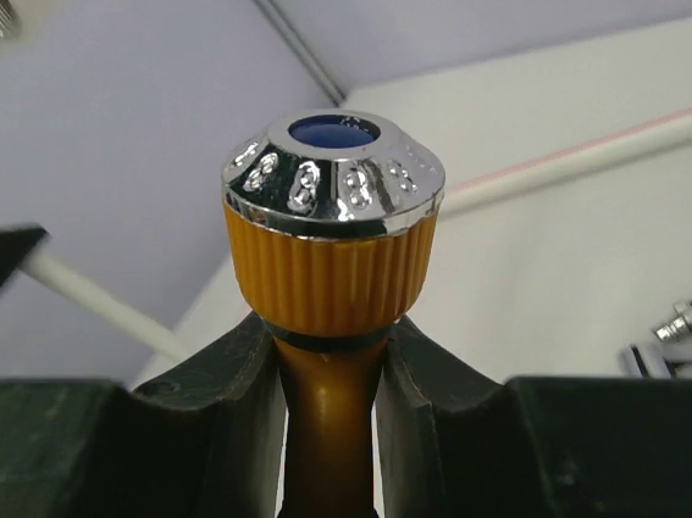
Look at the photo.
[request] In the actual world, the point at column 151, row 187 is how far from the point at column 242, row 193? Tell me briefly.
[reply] Estimated: 741 millimeters.
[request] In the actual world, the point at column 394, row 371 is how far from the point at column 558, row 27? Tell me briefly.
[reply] Estimated: 628 millimeters.
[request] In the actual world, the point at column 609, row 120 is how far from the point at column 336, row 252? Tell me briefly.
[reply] Estimated: 506 millimeters.
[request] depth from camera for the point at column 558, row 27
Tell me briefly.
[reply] 577 millimeters, roughly.
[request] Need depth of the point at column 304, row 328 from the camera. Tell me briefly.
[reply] Looks like 90 millimeters.
